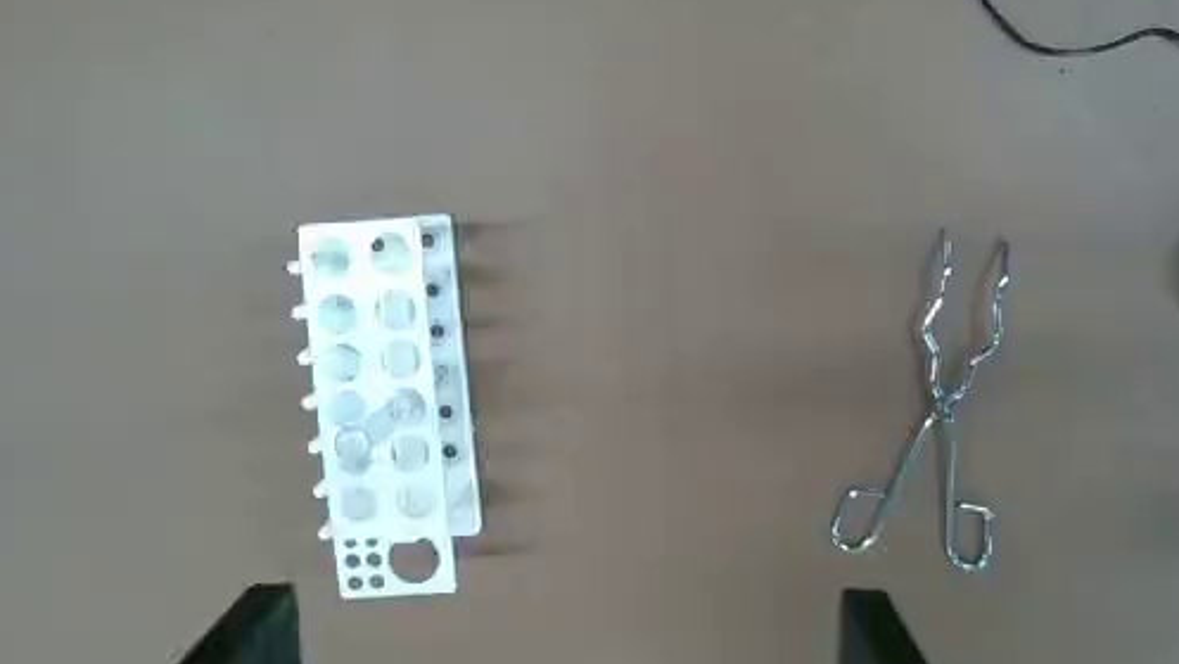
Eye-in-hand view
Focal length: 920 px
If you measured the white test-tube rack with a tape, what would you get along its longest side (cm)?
22.0 cm.

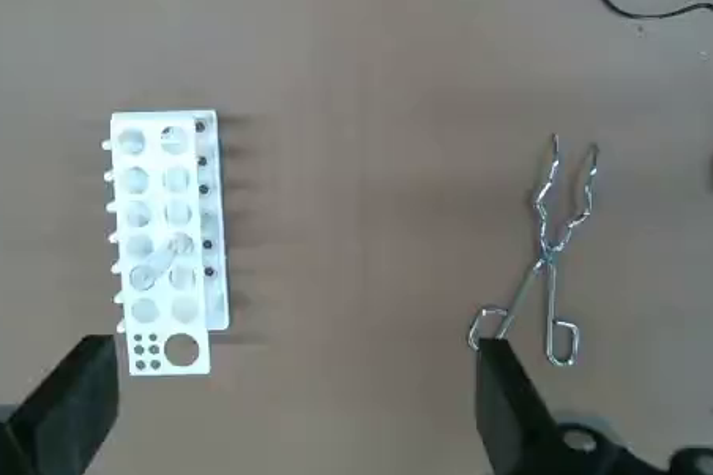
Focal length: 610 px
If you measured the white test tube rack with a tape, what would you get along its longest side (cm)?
22.4 cm.

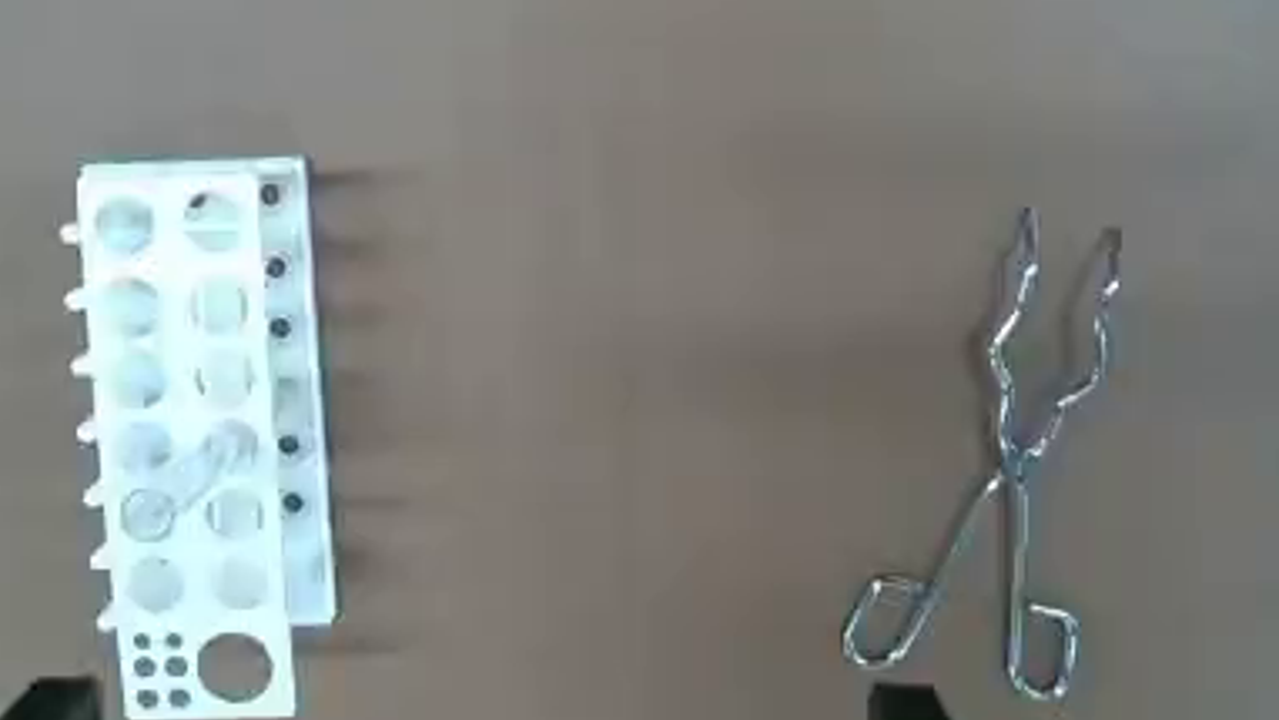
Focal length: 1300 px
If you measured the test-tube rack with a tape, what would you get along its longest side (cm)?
22.3 cm.

